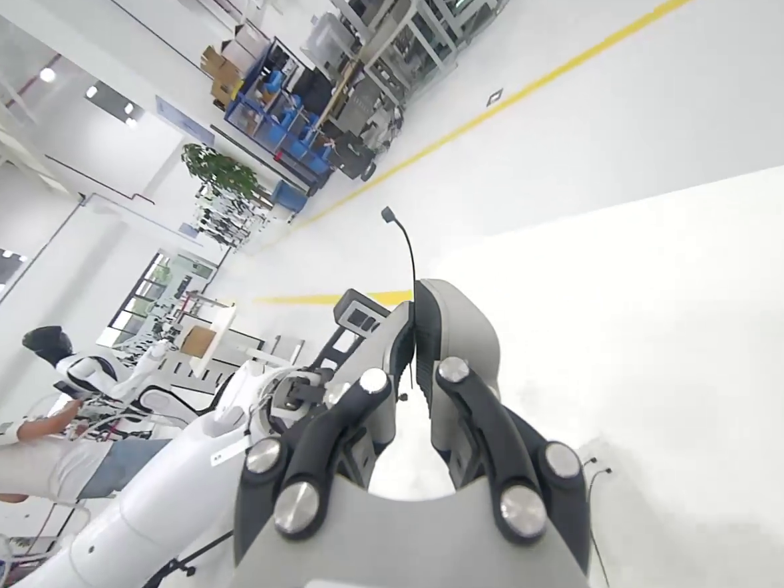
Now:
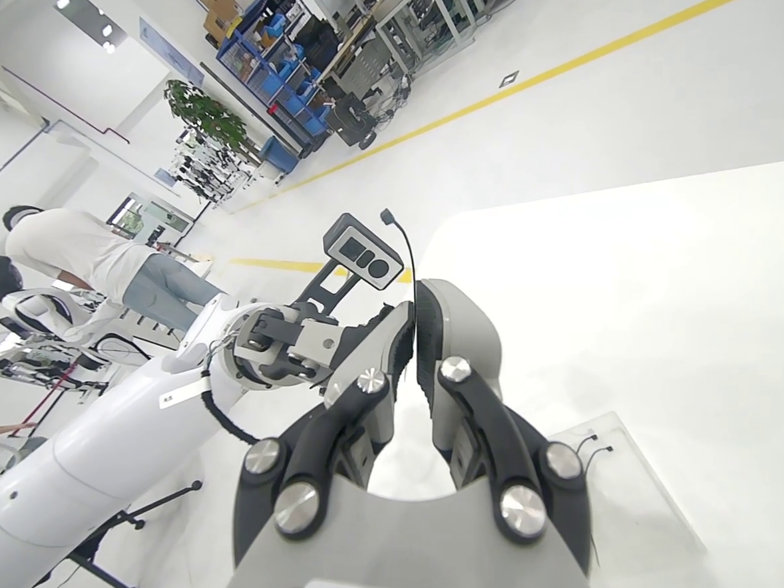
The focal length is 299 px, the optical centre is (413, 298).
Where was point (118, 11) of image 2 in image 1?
[137, 93]
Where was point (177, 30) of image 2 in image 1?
[188, 100]
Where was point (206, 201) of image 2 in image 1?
[227, 247]
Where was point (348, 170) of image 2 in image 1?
[353, 202]
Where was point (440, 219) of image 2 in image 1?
[446, 238]
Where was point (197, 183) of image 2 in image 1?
[217, 232]
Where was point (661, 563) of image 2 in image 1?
[665, 582]
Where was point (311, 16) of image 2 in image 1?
[305, 68]
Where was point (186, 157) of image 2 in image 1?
[206, 210]
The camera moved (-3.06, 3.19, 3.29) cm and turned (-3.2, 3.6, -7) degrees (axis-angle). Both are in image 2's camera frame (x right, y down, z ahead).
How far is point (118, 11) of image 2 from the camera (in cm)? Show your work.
In image 1: (137, 93)
Lens distortion: small
Without the rotation = (137, 93) rotated by (3.2, -3.6, 7) degrees = (118, 16)
Parallax in y = 16 - 11 = 5 px, too small to triangulate
Depth: about 367.8 cm
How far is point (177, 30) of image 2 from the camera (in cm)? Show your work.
In image 1: (188, 100)
Lens distortion: small
Without the rotation = (188, 100) rotated by (3.2, -3.6, 7) degrees = (176, 34)
Parallax in y = 34 - 30 = 4 px, too small to triangulate
Depth: about 380.1 cm
